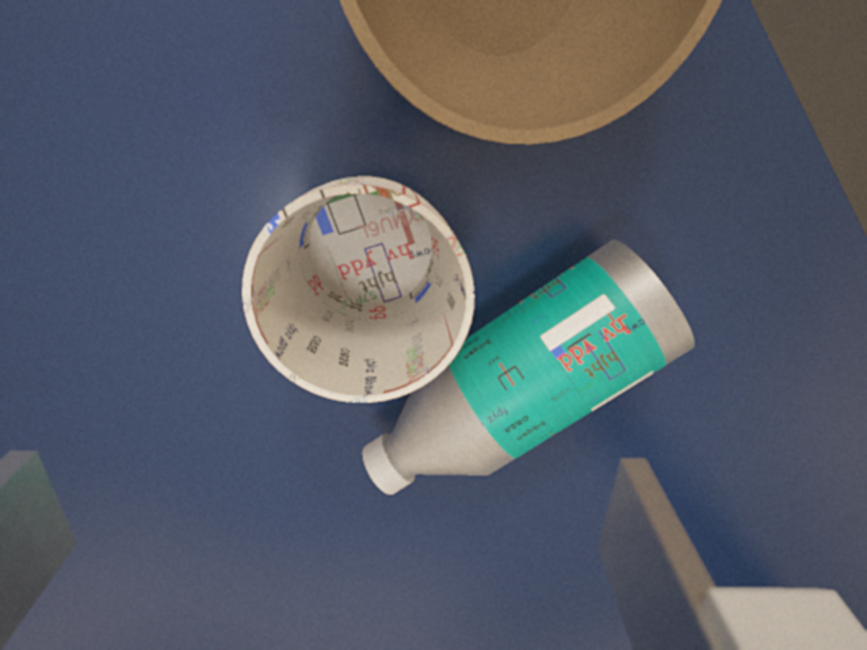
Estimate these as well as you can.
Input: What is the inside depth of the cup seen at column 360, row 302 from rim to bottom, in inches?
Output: 3
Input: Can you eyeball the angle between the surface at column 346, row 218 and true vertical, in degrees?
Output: 90
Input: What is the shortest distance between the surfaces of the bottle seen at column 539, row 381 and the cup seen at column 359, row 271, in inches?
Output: 1
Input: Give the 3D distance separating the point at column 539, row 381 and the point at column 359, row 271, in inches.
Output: 4
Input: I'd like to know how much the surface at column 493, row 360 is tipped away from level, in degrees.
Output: 55
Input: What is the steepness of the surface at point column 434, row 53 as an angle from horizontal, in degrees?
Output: 43
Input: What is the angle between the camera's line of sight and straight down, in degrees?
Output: 22
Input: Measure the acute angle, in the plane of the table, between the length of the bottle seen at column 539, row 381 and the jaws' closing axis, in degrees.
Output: 37
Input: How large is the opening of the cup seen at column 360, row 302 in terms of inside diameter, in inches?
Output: 3
